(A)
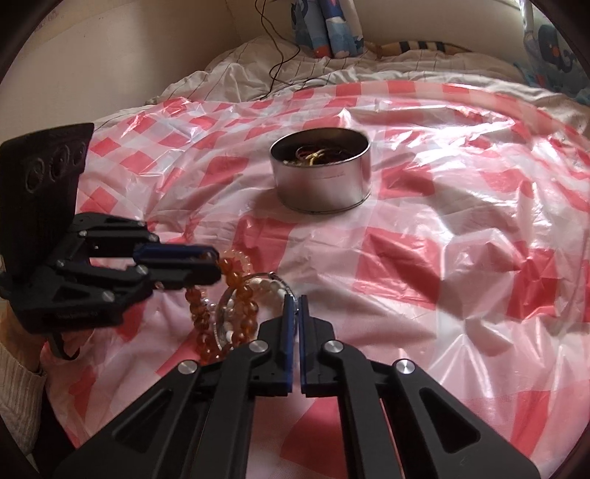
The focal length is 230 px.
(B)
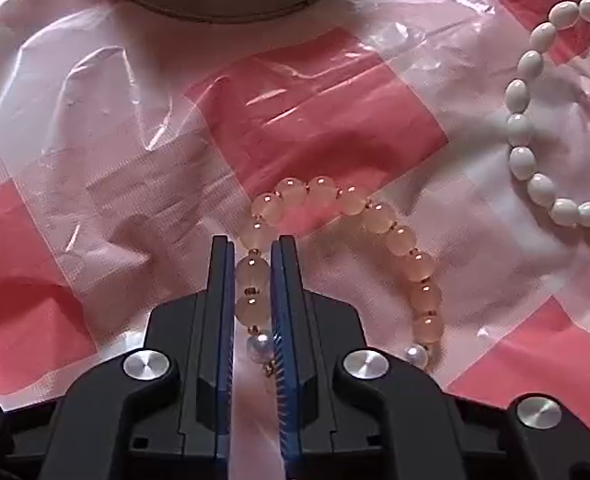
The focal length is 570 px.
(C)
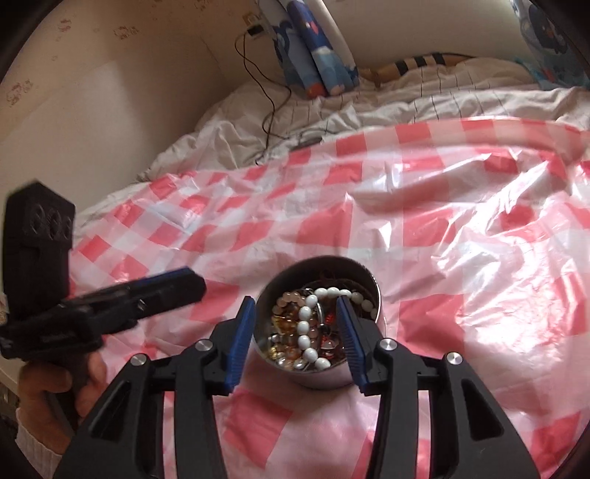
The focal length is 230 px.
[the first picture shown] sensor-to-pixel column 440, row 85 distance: 28.5 cm
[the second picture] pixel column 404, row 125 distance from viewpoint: 15.9 cm
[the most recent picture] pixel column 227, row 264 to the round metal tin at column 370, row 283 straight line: 17.3 cm
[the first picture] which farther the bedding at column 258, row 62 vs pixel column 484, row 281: The bedding at column 258, row 62
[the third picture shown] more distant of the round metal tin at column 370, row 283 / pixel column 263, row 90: Pixel column 263, row 90
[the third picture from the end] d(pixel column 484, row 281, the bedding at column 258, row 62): 82.4 cm
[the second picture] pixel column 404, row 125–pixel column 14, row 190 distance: 10.9 cm
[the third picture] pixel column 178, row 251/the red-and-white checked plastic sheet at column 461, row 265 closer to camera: The red-and-white checked plastic sheet at column 461, row 265
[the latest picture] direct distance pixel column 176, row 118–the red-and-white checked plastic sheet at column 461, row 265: 97.5 cm
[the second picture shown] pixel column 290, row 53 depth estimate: 16.4 cm
